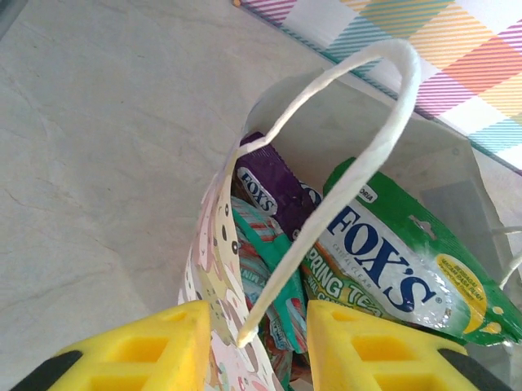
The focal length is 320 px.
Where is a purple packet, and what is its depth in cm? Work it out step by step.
Position in the image: (265, 182)
Opposite edges: (259, 208), (289, 169)
Span in the image = sqrt((289 - 259)^2 + (208 - 169)^2) = 49 px
True span: about 3.8 cm
Depth = focal length * true span / span in the image = 320 * 3.8 / 49 = 24.8 cm
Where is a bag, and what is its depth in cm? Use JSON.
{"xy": [432, 163], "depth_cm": 23.1}
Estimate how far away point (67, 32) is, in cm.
38.0
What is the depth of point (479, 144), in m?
0.66
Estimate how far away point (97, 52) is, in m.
0.39
